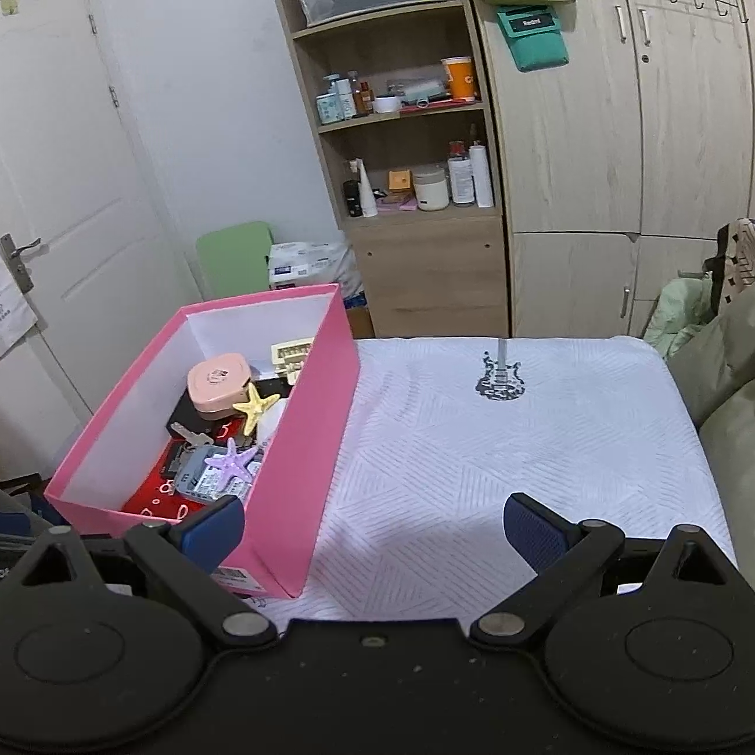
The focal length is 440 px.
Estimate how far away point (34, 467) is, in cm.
105.9
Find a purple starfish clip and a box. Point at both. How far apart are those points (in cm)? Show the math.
Purple starfish clip: at (233, 462), depth ~ 37.1 cm
Box: at (123, 439), depth ~ 38.2 cm
Difference across the image ~ 12.4 cm
Depth difference = 38.2 - 37.1 = 1.1 cm
Total distance = sqrt(difference across the image**2 + depth difference**2) = sqrt(12.4**2 + 1.1**2) = 12.4 cm
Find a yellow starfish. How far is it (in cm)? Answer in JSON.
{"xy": [256, 407], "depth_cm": 42.8}
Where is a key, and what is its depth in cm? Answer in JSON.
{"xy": [191, 439], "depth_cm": 42.7}
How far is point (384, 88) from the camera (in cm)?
111.7
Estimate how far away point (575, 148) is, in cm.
89.1
